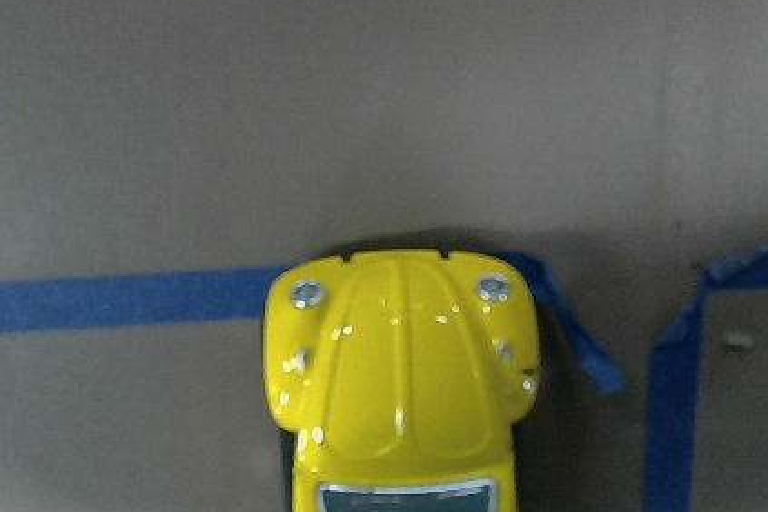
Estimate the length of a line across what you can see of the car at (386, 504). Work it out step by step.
True size ≈ 3.9 cm
Opposite edges: (289, 504), (516, 504)
Size in pixels = 516 - 289 = 227 px
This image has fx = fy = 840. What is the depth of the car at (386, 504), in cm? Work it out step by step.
Distance = focal length · true size / size in pixels = 840 · 3.9 / 227 = 14.4 cm
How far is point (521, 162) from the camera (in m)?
0.154
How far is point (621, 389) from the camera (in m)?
0.168
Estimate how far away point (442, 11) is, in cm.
14.5
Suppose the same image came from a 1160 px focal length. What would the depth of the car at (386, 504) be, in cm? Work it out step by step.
Distance = focal length · true size / size in pixels = 1160 · 3.9 / 227 = 19.9 cm
